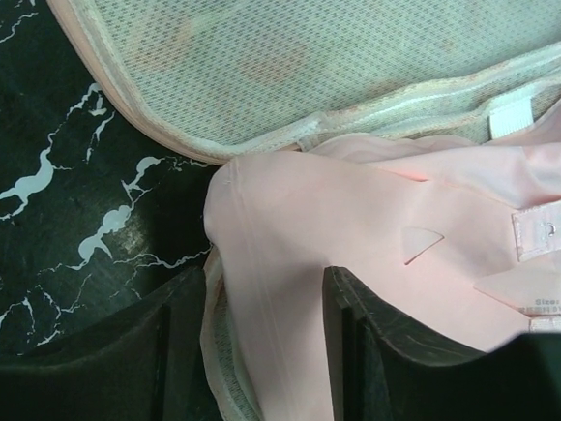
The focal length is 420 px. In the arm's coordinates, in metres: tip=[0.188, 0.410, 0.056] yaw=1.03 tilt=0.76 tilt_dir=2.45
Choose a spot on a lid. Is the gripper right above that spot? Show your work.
Lid: at (241, 72)
Going straight down, the gripper lands at: (260, 271)
Gap right in the image ≈ -0.003 m
Gap up in the image ≈ 0.077 m
Image right, in the arm's axes = (cos(yaw), sin(yaw)) = (cos(1.03), sin(1.03)) = (0.515, 0.857)
Image up, in the arm's axes = (-sin(yaw), cos(yaw)) = (-0.857, 0.515)
Move = gap right × image right + gap up × image up = -0.003 × (0.515, 0.857) + 0.077 × (-0.857, 0.515) = (-0.068, 0.037) m
Target = tip + move = (0.188, 0.410) + (-0.068, 0.037) = (0.120, 0.447) m
Distance to move = √((-0.068)² + 0.037²) = 0.077 m
Lined up (within 0.02 m)? 0.077 ≥ 0.02, so no
